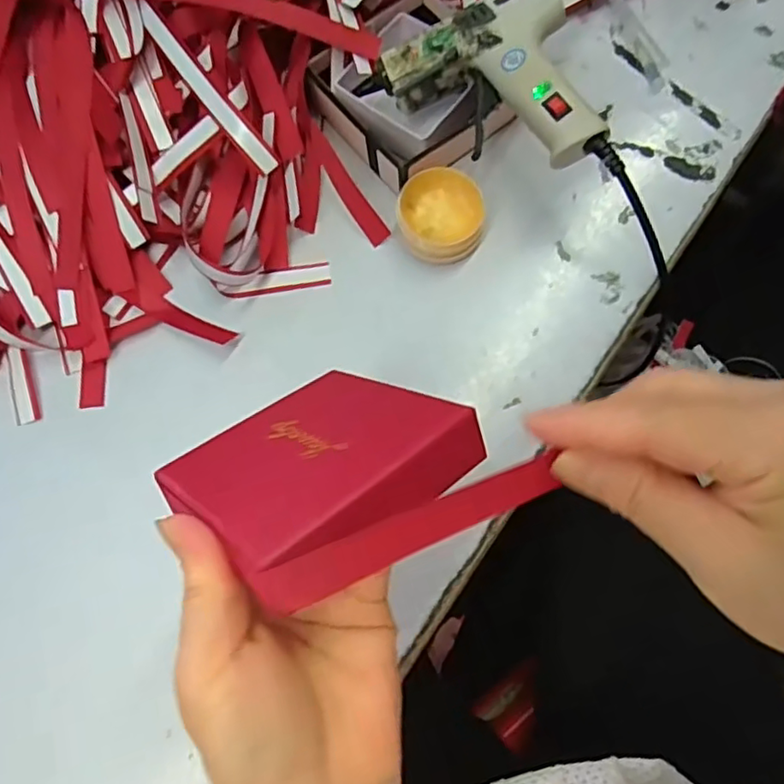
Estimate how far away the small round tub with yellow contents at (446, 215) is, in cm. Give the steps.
Endpoints: (441, 166), (441, 264)
Actual size: about 6.1 cm
Apparent size = 264 - 166 = 98 px
Focal length: about 610 px
Distance from the camera = focal length * actual size / apparent size = 610 * 6.1 / 98 = 38.0 cm
